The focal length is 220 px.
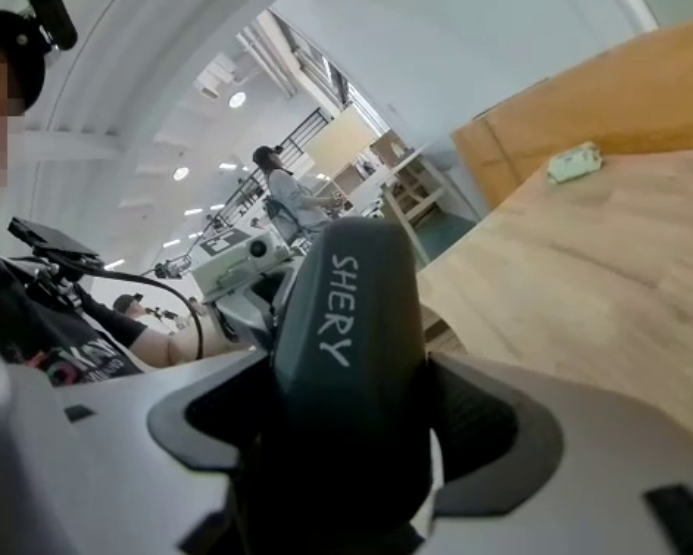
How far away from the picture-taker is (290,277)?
18.9 cm

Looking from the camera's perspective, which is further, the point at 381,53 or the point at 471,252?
the point at 381,53

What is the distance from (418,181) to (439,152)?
1.640 feet

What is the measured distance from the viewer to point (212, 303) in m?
0.19

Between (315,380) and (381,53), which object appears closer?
(315,380)

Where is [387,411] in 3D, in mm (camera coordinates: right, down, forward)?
(17, 55, 85)

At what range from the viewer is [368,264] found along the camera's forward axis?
102 mm

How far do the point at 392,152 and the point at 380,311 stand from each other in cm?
252.2

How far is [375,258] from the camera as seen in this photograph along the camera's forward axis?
103 mm

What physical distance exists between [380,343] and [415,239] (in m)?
1.50

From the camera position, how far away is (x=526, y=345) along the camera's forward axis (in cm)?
31.0

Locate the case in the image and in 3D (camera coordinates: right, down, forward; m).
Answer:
[346,312], at (0.000, 0.015, 0.095)

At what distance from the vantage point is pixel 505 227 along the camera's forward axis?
1.831 ft

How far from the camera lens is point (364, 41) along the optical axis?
107.0 centimetres

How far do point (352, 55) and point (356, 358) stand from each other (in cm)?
233.1

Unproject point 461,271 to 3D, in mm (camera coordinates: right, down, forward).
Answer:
(322, -10, 587)

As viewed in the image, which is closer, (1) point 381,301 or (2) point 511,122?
(1) point 381,301

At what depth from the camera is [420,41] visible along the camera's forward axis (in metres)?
0.72
